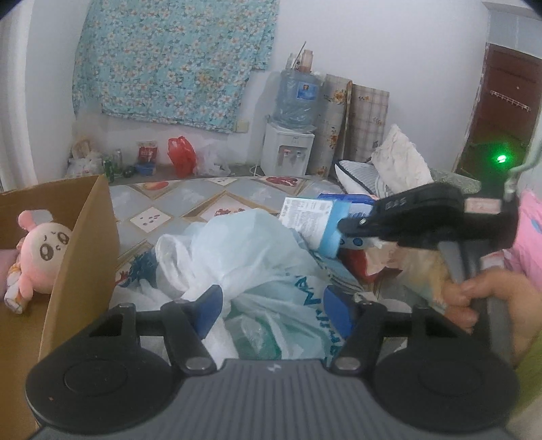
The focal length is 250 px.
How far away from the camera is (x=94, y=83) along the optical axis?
115.7 centimetres

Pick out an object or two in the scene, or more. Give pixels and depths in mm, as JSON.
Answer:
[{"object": "plastic bag", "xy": [244, 257], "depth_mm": 198}, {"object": "cardboard box", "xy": [81, 257], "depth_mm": 175}]

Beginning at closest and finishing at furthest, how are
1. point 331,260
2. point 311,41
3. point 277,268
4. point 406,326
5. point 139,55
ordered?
point 406,326, point 277,268, point 331,260, point 139,55, point 311,41

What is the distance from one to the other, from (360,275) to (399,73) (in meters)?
1.986

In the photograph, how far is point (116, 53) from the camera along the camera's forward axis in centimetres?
109.6

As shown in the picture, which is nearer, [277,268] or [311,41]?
[277,268]

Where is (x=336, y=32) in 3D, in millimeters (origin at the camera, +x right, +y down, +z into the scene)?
(439, -1378, 1316)

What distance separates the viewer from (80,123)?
4.195 ft

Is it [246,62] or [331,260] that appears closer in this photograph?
[331,260]

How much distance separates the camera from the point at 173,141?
57.03 inches

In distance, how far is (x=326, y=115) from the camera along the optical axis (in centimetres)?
158.0

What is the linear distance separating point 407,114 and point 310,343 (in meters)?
2.237

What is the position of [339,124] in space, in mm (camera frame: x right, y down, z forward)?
(458, -745, 1619)

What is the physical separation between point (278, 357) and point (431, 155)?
8.638 ft

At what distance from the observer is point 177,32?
1.157m

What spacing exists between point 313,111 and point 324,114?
0.356 ft

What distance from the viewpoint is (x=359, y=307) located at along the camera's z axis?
0.099 m

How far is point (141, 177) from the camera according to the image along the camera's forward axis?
1.506 m
